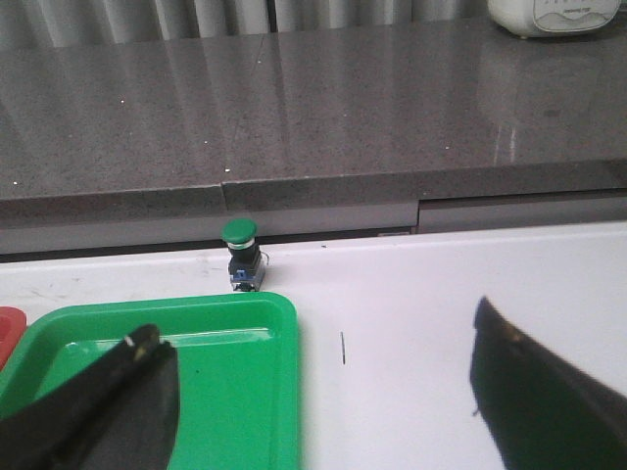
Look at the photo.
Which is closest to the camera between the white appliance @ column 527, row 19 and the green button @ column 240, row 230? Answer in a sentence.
The nearer to the camera, of the white appliance @ column 527, row 19 and the green button @ column 240, row 230, is the green button.
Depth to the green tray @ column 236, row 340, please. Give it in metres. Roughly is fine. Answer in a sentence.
The distance from the camera to the green tray @ column 236, row 340 is 0.47 m.
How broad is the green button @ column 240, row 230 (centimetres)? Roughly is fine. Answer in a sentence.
The physical width of the green button @ column 240, row 230 comes out to 4 cm.
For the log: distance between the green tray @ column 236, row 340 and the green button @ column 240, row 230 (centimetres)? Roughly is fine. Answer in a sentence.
The 3D distance between the green tray @ column 236, row 340 and the green button @ column 240, row 230 comes to 11 cm.
